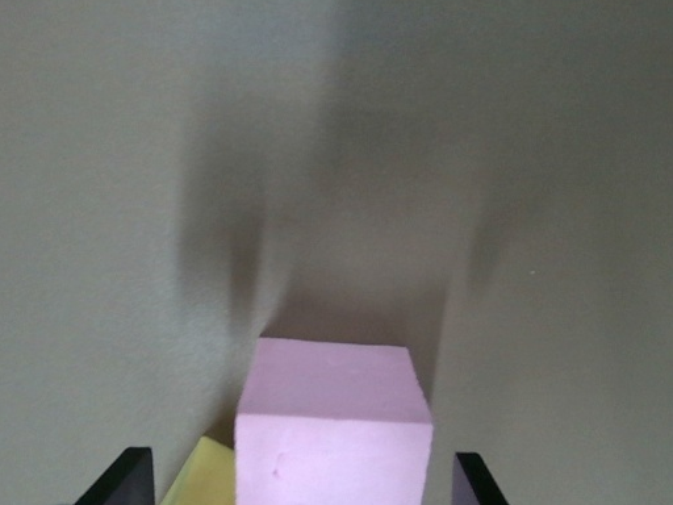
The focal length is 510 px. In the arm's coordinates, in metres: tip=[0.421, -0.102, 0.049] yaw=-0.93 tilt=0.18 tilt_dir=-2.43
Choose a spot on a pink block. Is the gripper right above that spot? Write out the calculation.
Pink block: at (333, 428)
Going straight down, the gripper lands at: (303, 476)
Gap right in the image ≈ 0.010 m
Gap up in the image ≈ 0.017 m
Image right, in the arm's axes = (cos(yaw), sin(yaw)) = (cos(-0.93), sin(-0.93)) = (0.598, -0.802)
Image up, in the arm's axes = (-sin(yaw), cos(yaw)) = (0.802, 0.598)
Move = gap right · image right + gap up · image up = 0.010 · (0.598, -0.802) + 0.017 · (0.802, 0.598) = (0.020, 0.002) m
Target = tip + move = (0.421, -0.102) + (0.020, 0.002) = (0.441, -0.100) m
Length of the move = √(0.020² + 0.002²) = 0.02010 m
Lined up (within 0.02 m)? 0.02010 ≥ 0.02, so no
